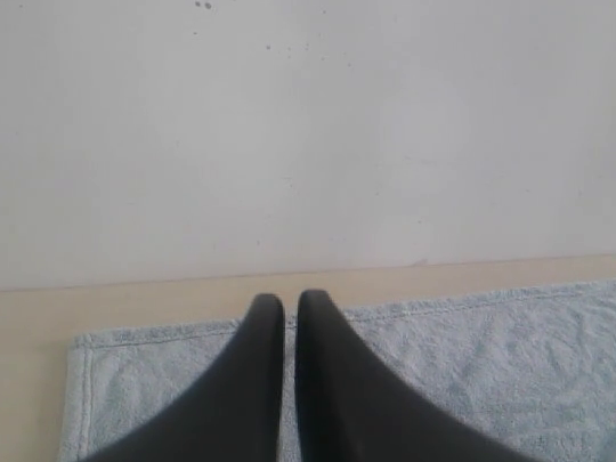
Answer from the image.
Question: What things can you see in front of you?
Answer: I can see a grey cloth on a light tan surface, a plain whitish wall behind it, and the blurry dark fingers of my gripper.

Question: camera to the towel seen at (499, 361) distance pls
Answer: ~23.7 in

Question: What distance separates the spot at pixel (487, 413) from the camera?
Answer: ~21.1 in

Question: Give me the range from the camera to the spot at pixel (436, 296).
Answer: ~27.7 in

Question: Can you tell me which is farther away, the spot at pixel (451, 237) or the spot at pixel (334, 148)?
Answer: the spot at pixel (451, 237)

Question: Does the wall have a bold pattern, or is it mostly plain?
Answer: It is mostly plain, with a few tiny specks on it.

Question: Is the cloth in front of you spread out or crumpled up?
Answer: Spread out flat

